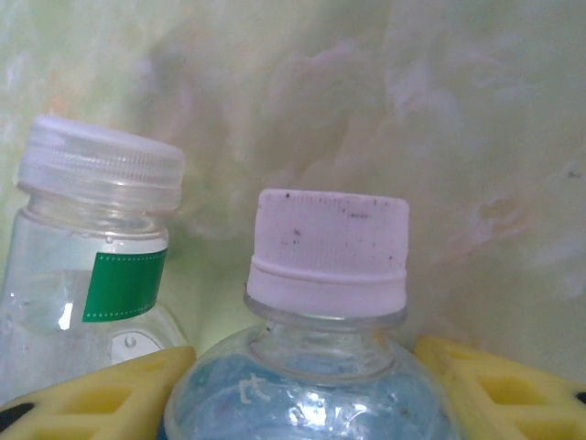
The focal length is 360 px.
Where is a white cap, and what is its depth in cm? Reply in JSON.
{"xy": [330, 256], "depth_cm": 7.4}
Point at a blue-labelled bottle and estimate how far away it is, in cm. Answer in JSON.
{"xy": [320, 371], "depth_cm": 7.2}
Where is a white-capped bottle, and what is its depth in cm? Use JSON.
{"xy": [80, 311], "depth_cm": 8.8}
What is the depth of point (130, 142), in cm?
8.7
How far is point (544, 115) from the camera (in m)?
0.081
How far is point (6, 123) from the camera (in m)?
0.166
